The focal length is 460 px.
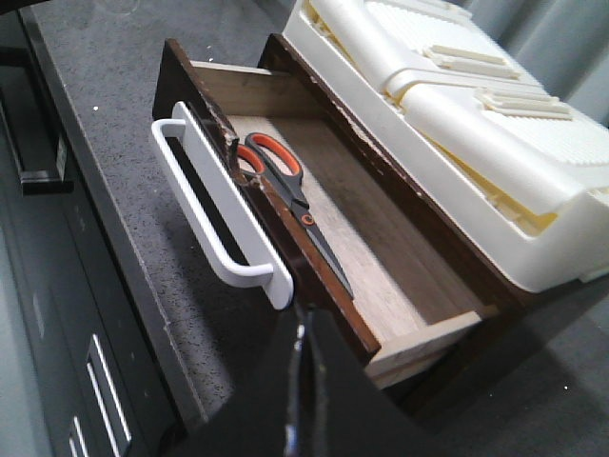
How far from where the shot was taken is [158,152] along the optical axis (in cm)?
33.6

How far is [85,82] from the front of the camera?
637mm

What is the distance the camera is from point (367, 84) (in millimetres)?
373

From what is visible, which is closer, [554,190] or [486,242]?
[554,190]

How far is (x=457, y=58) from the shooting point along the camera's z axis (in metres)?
0.39

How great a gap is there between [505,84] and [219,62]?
575mm

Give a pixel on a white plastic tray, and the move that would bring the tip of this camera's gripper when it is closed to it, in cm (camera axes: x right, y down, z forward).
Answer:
(495, 125), offset (12.4, -9.4, 19.4)

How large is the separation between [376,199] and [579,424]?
1.197 feet

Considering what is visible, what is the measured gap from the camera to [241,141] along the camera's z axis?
0.45 m

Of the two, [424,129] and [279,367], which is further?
[424,129]

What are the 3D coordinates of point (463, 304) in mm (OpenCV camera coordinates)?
(109, 60, 329)

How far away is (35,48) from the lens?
666 millimetres

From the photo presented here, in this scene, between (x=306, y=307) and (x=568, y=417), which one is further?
(x=568, y=417)

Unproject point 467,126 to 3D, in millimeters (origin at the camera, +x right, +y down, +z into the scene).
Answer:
(106, -61, 311)

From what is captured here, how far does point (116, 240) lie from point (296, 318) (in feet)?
1.43

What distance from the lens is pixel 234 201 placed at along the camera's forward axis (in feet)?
1.02

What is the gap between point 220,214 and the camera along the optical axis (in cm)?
33.8
